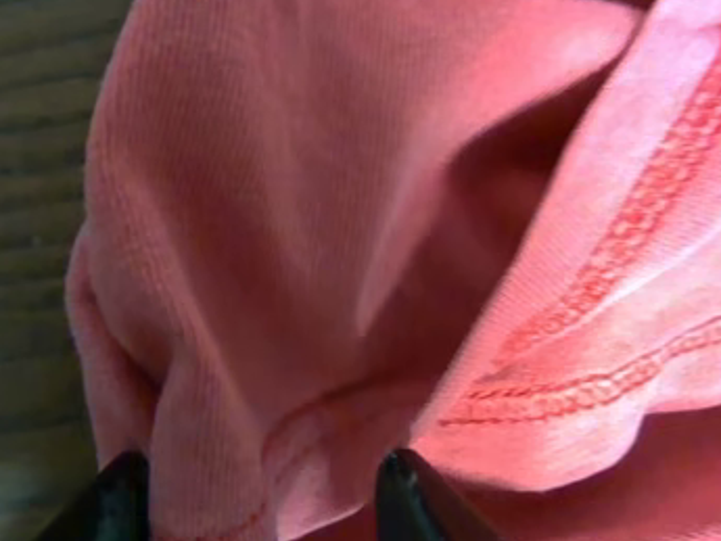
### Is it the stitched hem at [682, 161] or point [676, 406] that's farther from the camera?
Point [676, 406]

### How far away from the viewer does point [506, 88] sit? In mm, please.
93 mm

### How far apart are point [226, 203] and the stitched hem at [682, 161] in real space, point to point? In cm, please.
6.3 cm

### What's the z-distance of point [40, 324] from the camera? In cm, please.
9.7 cm

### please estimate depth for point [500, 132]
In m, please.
0.096 m

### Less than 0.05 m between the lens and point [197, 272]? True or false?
False

